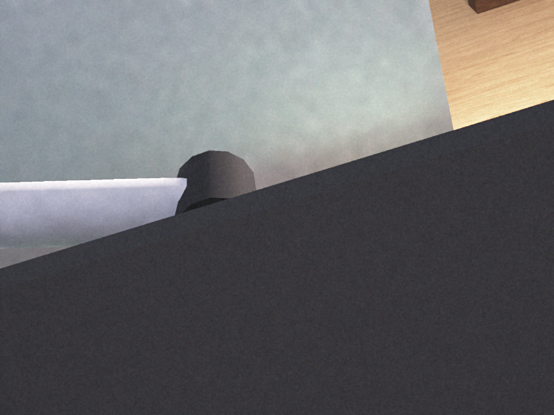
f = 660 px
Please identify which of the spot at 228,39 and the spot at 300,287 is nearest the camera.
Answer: the spot at 300,287
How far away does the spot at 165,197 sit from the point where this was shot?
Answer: around 0.593 m
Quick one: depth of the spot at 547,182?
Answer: around 0.325 m
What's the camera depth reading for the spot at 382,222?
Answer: around 0.333 m
